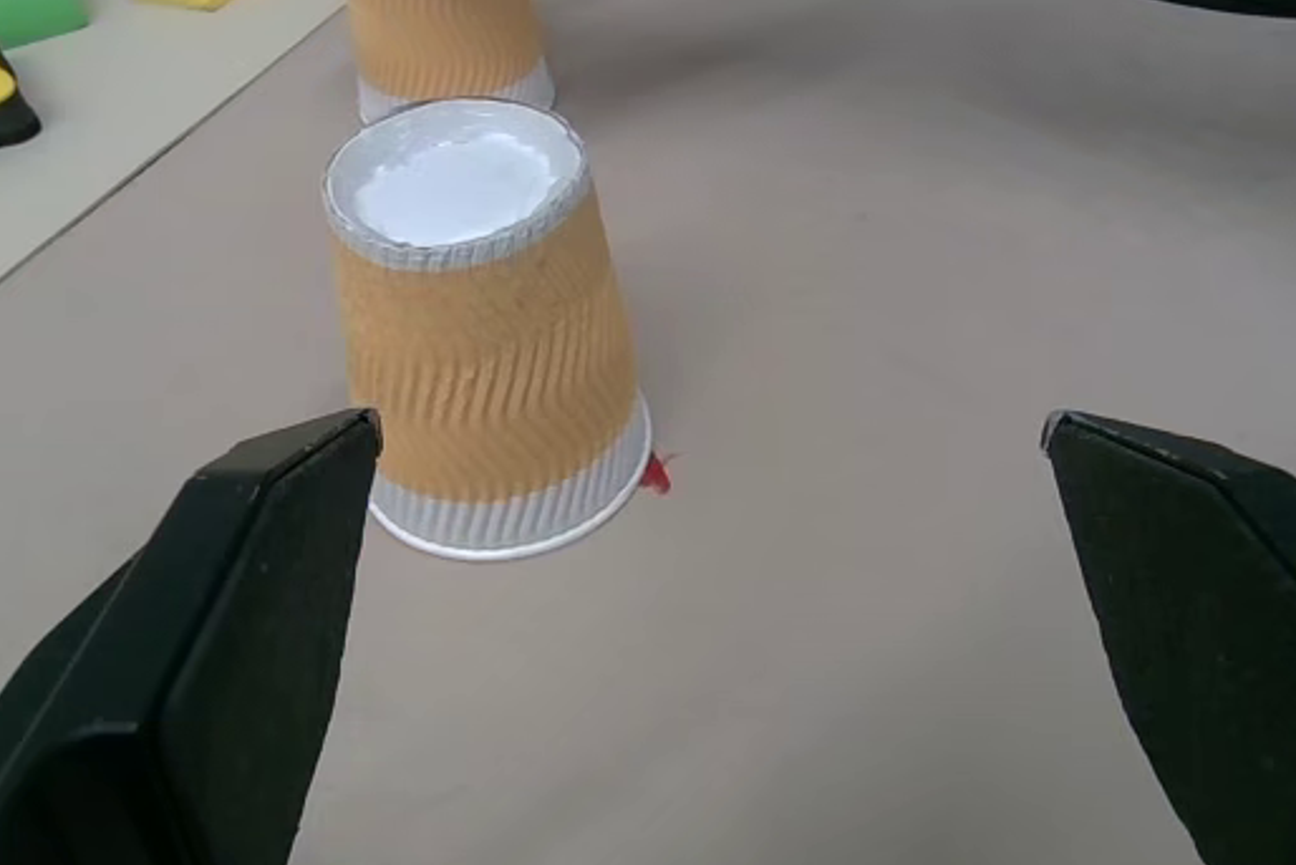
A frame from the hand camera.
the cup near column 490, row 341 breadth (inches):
2.3
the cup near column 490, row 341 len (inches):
4.0
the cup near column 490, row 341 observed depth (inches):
7.5
